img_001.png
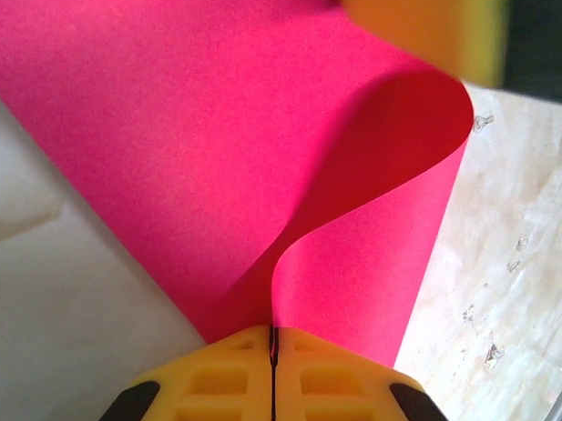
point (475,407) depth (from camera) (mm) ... 173
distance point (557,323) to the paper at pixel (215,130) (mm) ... 241
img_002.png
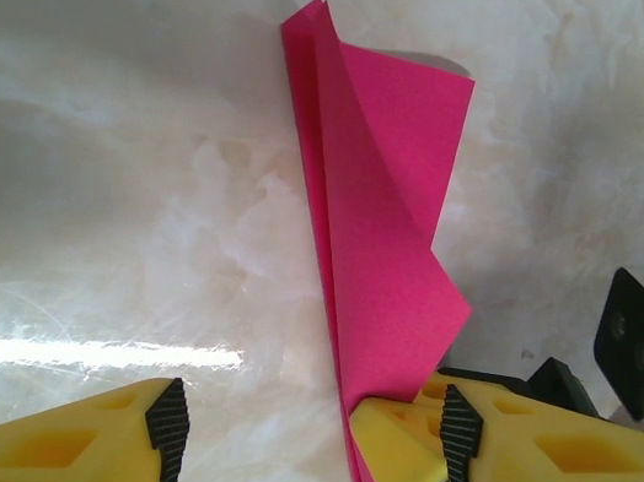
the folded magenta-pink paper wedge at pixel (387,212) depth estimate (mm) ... 139
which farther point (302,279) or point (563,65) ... point (563,65)
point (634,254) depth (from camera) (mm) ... 306
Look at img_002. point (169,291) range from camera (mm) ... 137
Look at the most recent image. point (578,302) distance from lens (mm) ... 283
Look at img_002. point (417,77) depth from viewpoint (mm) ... 159
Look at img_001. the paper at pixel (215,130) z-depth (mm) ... 76
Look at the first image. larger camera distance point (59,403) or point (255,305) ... point (255,305)
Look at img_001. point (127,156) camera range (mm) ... 68
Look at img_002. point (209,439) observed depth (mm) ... 164
